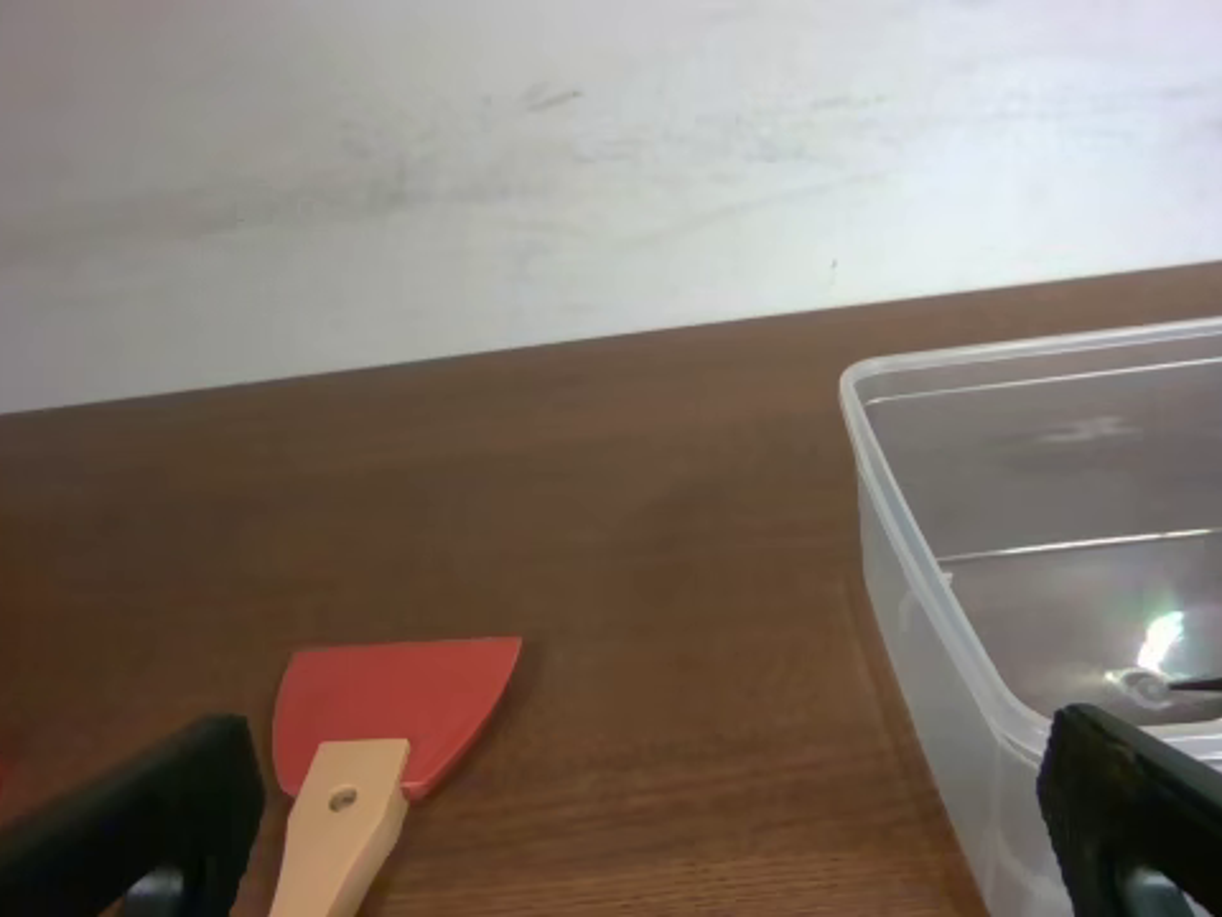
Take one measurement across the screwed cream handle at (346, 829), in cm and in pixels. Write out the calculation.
Actual span ~ 3.6 cm
Edge pixels: (289, 818), (396, 839)
Apparent span = sqrt((396 - 289)**2 + (839 - 818)**2) = 109 px
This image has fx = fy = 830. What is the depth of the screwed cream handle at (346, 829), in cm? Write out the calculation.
Depth = focal length * actual span / apparent span = 830 * 3.6 / 109 = 27.4 cm
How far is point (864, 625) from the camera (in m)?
0.340
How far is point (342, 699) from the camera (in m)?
0.319
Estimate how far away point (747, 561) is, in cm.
38.3
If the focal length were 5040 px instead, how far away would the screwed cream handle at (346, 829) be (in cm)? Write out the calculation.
Depth = focal length * actual span / apparent span = 5040 * 3.6 / 109 = 166.5 cm
